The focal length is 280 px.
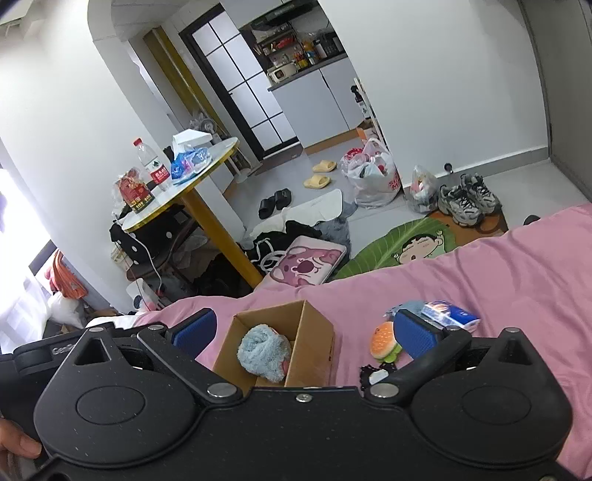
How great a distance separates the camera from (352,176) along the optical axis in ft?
4.42

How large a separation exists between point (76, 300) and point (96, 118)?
1.53m

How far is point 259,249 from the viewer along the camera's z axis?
4.463ft

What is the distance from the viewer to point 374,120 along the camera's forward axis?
4.511ft

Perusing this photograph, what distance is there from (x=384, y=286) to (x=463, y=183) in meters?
0.89

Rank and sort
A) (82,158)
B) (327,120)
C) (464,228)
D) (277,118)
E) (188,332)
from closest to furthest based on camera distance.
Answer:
1. (188,332)
2. (464,228)
3. (82,158)
4. (327,120)
5. (277,118)

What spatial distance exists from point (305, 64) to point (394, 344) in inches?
101.30

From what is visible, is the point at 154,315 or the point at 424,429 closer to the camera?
the point at 424,429

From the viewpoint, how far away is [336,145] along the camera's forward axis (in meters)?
2.40

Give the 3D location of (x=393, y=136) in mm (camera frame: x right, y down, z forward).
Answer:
(428, -513, 1199)

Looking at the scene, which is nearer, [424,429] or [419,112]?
[424,429]

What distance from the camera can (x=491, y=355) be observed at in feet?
0.21

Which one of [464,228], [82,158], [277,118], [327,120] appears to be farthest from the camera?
[277,118]

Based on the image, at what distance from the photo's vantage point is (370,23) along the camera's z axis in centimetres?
85.6

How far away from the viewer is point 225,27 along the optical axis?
6.976 ft

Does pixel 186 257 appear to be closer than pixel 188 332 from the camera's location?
No

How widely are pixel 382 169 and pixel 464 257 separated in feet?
3.22

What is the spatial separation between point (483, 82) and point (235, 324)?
1.34 meters

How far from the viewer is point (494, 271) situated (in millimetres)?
350

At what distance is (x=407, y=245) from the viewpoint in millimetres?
1112

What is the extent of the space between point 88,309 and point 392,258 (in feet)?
7.83

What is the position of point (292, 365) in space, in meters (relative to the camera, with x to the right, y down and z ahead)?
(-0.013, 0.142, 0.304)

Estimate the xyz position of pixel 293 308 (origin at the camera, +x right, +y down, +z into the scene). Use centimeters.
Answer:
(-1.5, 9.4, 40.2)
